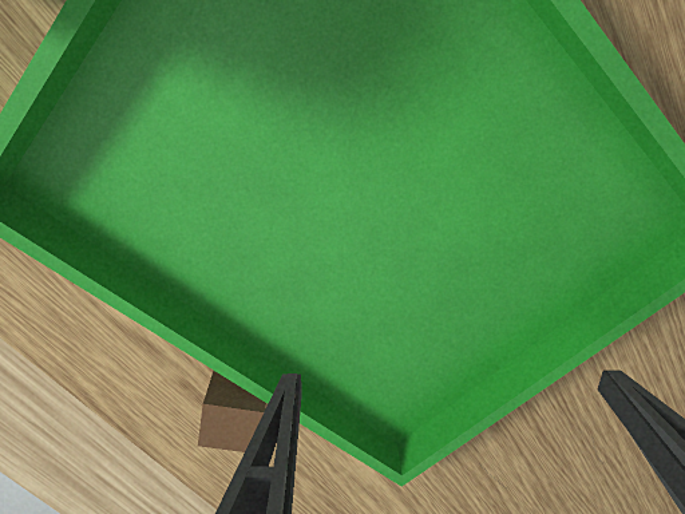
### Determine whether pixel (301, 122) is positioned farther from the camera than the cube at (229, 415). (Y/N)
N

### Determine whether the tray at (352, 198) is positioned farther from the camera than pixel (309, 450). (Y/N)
N

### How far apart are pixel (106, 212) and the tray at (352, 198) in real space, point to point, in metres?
I get 0.106 m.

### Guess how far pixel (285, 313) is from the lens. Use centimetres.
It's roughly 23.1 cm from the lens.

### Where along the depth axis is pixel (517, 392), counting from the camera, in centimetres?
Approximately 23.3 cm.

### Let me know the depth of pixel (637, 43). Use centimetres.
Close to 18.0 cm.

